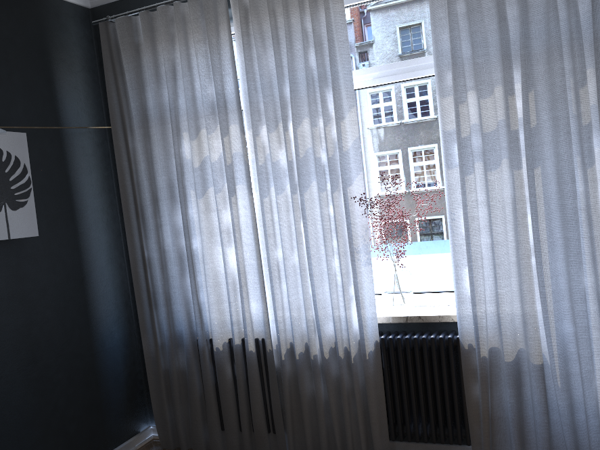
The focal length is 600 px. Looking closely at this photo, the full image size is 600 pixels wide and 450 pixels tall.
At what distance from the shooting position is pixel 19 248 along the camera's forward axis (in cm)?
335

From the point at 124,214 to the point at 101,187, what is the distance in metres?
0.29

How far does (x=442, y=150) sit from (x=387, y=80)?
2.19 ft

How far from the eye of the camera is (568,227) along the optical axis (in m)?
2.79

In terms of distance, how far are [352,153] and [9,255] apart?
6.37 feet

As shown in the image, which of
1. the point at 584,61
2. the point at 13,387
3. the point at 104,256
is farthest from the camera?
the point at 104,256

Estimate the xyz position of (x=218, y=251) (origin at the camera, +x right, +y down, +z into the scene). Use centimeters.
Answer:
(-50, 16, 367)

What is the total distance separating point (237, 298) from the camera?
12.0 feet

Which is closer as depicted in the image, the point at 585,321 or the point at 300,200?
the point at 585,321

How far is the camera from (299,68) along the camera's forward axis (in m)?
3.31

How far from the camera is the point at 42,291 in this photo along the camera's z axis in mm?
3462

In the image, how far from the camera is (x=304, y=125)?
3.32 metres

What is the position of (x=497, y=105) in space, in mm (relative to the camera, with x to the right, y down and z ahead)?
(959, -577, 2916)

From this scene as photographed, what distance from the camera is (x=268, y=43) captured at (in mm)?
3365

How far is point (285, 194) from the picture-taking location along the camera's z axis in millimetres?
3388

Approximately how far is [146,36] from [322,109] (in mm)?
1245

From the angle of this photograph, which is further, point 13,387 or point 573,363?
point 13,387

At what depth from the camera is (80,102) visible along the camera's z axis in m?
3.88

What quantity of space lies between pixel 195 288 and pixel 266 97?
1241 millimetres

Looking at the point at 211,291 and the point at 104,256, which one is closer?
the point at 211,291

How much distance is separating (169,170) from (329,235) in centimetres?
113

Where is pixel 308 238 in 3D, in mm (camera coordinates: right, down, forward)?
(49, 76, 3331)

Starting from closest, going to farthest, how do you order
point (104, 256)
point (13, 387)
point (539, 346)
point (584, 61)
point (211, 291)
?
point (584, 61)
point (539, 346)
point (13, 387)
point (211, 291)
point (104, 256)
